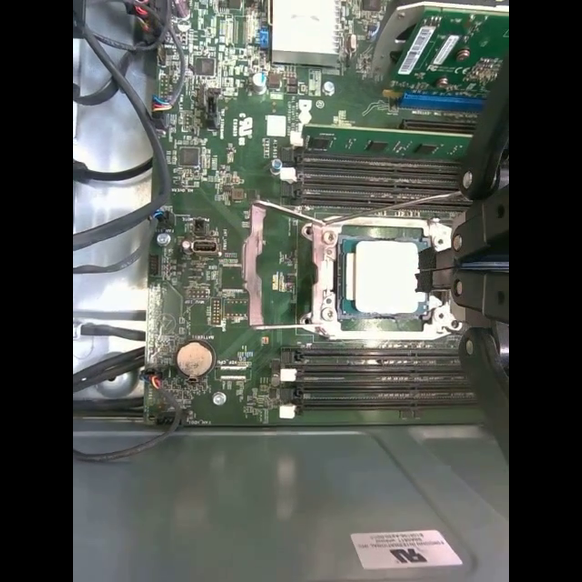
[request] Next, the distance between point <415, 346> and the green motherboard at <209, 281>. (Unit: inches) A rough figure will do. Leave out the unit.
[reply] 5
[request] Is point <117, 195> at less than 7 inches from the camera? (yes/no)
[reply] no
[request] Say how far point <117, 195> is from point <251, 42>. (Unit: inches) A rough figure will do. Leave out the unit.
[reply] 5
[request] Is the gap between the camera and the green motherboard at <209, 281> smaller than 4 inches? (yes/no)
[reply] no
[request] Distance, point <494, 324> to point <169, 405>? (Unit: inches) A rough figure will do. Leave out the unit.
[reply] 7
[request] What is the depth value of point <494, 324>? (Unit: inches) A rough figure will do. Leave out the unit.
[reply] 4
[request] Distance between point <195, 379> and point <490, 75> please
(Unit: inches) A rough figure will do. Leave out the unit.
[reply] 10
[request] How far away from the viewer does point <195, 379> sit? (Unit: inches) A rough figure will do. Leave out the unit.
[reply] 8
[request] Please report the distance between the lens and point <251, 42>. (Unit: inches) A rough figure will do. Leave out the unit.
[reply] 9
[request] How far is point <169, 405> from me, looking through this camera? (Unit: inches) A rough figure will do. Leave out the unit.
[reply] 8
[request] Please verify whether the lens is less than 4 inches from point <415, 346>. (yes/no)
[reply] no
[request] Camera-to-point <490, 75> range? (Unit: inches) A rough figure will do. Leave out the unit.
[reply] 8
